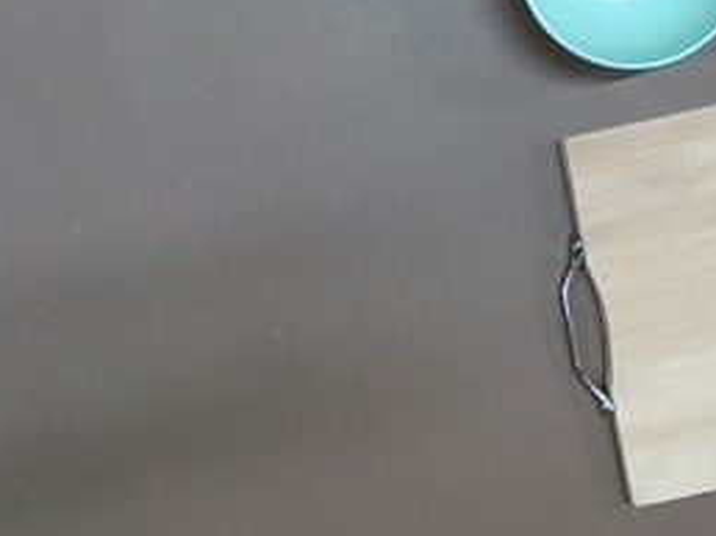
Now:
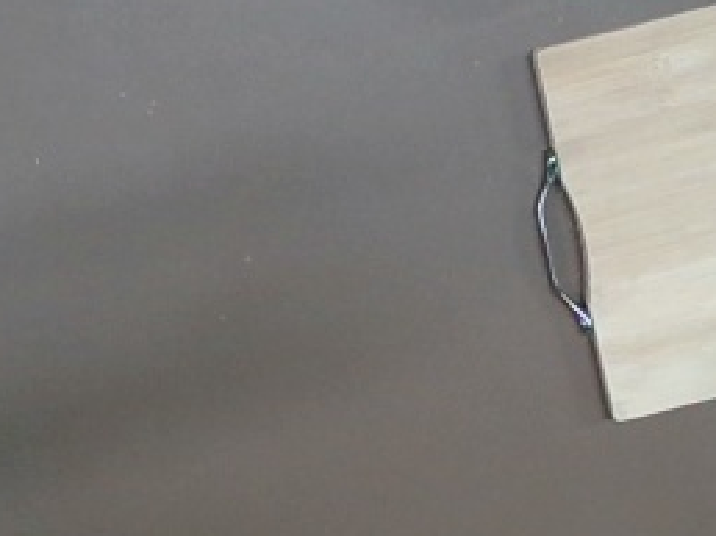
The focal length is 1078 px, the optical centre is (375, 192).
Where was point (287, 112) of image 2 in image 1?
[321, 189]
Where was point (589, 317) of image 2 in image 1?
[610, 401]
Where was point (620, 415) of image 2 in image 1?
[638, 499]
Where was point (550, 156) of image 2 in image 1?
[576, 241]
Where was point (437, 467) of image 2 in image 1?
out of view
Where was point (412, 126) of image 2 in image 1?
[442, 207]
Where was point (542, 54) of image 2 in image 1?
[571, 141]
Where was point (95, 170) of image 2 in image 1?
[133, 239]
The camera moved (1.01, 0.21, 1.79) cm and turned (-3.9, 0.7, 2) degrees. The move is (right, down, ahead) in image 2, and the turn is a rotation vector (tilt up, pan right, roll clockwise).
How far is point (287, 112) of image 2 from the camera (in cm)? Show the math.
In image 1: (321, 189)
Lens distortion: small
With the camera's turn undone = (321, 189) rotated by (3.9, -0.7, -2) degrees = (306, 118)
Parallax in x = 306 - 287 = 19 px
Pixels from centre = 306 - 375 = -69 px
Depth = (focal length * move right - pixels from centre * move ahead) / parallax = (1078 * 1.01 - (-69) * 1.79) / 19 = (1088.78 - (-123.51)) / 19 = 1212.29 / 19 = 63.8 cm
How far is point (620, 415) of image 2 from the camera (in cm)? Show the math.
In image 1: (638, 499)
Lens distortion: small
With the camera's turn undone = (638, 499) rotated by (3.9, -0.7, -2) degrees = (629, 411)
Parallax in x = 629 - 620 = 9 px, too small to triangulate
Depth by eye ≈ 66.5 cm
